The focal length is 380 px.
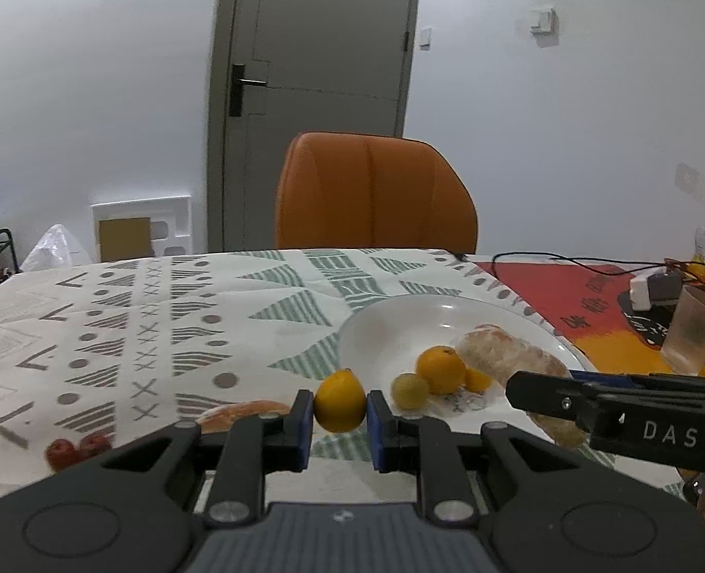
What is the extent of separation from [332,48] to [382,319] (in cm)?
156.7

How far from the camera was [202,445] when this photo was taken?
0.283ft

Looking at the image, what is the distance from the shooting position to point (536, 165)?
1.012 metres

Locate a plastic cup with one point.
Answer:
(696, 328)

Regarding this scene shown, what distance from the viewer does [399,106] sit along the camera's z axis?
1.671 m

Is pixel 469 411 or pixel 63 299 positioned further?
pixel 63 299

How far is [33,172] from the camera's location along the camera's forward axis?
1.193 metres

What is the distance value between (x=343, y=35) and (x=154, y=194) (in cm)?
108.6

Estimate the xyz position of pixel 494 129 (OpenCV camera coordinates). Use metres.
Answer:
(0.482, -0.538, 1.161)

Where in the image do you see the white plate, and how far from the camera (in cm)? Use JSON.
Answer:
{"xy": [382, 325], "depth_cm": 32.3}

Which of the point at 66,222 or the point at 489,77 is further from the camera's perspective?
the point at 66,222

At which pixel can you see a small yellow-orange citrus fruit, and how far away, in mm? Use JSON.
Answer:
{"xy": [339, 401], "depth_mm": 141}

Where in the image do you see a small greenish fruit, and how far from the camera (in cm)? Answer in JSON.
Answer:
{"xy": [410, 391], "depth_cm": 25.6}

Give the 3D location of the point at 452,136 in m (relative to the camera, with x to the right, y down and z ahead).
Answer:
(0.392, -0.591, 1.384)

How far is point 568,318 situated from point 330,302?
320mm

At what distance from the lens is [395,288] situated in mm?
449

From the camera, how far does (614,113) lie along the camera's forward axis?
2.338 ft

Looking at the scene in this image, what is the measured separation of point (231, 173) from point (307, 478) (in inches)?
61.59

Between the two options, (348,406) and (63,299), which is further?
(63,299)

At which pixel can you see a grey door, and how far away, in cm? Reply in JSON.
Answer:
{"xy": [315, 94], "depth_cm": 152.8}

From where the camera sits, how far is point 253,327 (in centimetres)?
34.1

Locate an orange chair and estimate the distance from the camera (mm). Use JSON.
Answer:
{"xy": [374, 192], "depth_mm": 831}

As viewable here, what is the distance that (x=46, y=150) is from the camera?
1.185m
